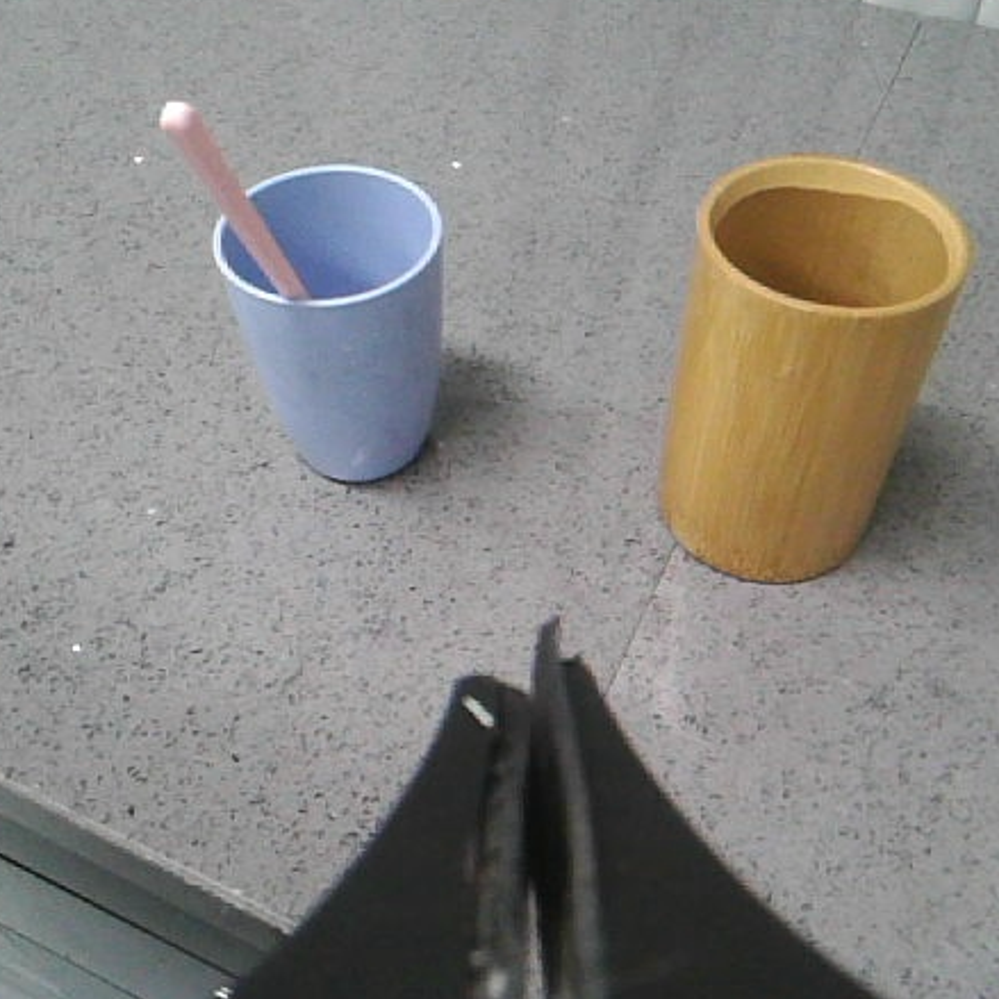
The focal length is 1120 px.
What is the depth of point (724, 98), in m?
0.643
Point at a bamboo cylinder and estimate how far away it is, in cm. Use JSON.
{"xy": [834, 265], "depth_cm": 39.2}
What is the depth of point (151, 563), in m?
0.426
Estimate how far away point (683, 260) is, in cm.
54.5
